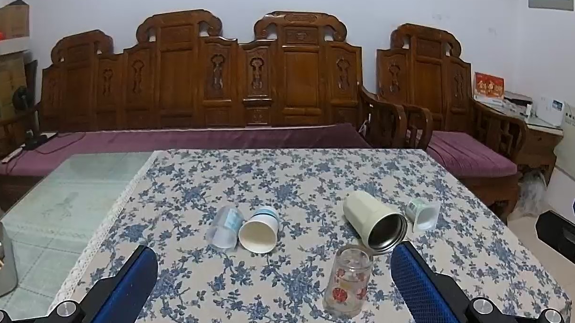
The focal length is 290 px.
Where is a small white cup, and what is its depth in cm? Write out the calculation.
Location: (258, 234)
Edge pixels: (249, 219), (276, 243)
Span in the image = √((276 - 249)² + (243 - 219)²) = 36 px
Physical span ≈ 6.6 cm
Distance = focal length × physical span / span in the image = 290 × 6.6 / 36 = 53.2 cm
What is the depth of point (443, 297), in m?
0.073
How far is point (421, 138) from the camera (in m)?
1.112
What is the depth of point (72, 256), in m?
0.471
